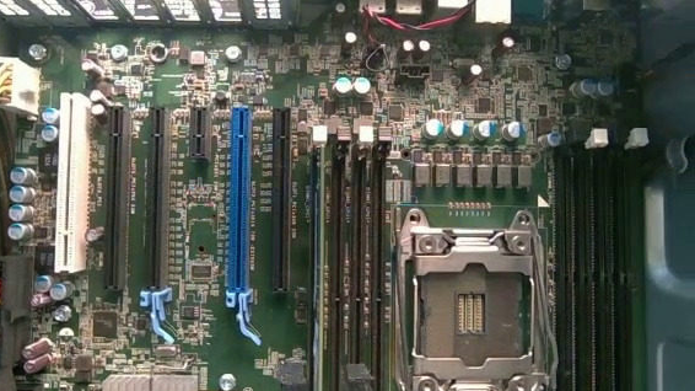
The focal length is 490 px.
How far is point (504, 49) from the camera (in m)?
0.244
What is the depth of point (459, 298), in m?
0.243
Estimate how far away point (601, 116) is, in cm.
25.1
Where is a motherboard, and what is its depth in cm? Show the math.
Pixel: (262, 210)
Edges: (16, 241), (641, 243)
Span in the image = √((641 - 16)² + (243 - 241)²) = 625 px
Physical span ≈ 31.9 cm
Depth = focal length × physical span / span in the image = 490 × 31.9 / 625 = 25.0 cm
